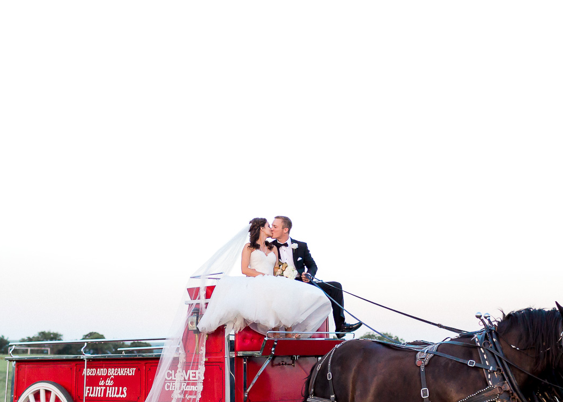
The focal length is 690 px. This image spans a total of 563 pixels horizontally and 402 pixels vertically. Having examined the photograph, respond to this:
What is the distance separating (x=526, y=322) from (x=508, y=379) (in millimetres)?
511

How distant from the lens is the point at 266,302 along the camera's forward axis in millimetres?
6671

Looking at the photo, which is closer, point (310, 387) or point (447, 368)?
point (447, 368)

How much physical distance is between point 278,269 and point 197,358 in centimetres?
127

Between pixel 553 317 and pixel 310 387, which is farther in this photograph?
pixel 310 387

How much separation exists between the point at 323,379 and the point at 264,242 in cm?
170

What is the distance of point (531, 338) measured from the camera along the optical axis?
548 cm

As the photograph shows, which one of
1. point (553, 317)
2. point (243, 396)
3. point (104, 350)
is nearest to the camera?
point (553, 317)

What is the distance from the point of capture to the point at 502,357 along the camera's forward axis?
5485 mm

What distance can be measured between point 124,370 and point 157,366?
624mm

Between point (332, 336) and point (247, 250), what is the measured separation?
1.32 metres

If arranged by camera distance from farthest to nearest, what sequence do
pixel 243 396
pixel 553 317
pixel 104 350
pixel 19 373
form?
pixel 104 350 → pixel 19 373 → pixel 243 396 → pixel 553 317

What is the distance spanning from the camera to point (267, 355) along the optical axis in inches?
271

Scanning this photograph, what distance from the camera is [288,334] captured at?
6.87m

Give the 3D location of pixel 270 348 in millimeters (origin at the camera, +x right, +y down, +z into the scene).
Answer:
(-107, 1467, 6816)

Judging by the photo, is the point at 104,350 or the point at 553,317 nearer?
the point at 553,317

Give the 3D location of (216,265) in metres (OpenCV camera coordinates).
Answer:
(-0.70, 0.71, 7.51)

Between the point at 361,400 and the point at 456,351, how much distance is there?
973 mm

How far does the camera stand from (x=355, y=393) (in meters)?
6.24

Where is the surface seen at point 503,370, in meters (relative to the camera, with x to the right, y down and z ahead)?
(1.77, 1.36, 5.42)

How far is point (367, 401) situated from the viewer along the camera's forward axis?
607 centimetres

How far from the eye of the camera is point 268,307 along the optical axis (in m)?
6.69

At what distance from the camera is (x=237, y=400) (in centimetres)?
662
